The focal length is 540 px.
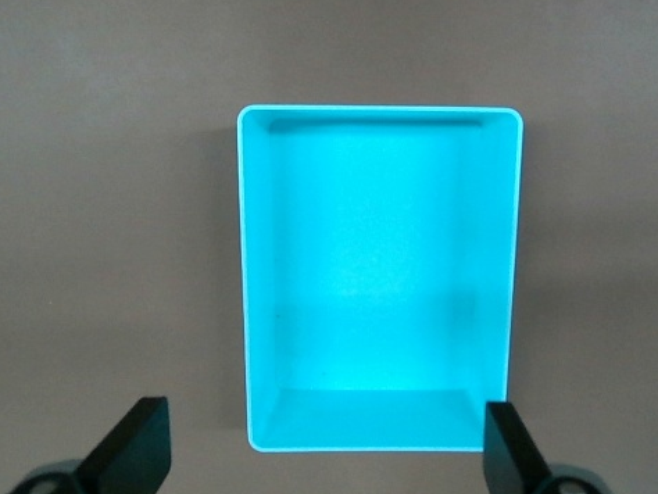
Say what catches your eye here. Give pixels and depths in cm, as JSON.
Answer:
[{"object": "bin", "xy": [378, 285], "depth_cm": 56.8}]

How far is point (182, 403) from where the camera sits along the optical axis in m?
0.614

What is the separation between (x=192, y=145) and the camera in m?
0.554

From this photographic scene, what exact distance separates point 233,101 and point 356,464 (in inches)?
16.46

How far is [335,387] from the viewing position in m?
0.593

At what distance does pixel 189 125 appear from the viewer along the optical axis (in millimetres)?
550

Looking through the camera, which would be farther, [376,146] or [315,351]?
[315,351]

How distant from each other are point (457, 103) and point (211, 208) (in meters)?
0.274

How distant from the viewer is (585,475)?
23.78 inches

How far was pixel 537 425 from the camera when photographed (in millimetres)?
594

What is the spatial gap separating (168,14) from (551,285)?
1.578 ft

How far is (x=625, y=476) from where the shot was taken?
0.602 meters

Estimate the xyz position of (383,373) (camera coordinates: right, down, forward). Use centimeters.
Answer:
(6.0, 13.7, 58.7)

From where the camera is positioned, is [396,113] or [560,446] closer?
[396,113]

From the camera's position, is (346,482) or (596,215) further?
(346,482)

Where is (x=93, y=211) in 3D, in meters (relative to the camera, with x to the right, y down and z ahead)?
(-0.244, -0.037, 0.574)

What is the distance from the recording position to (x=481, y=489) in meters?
0.615

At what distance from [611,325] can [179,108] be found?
510mm
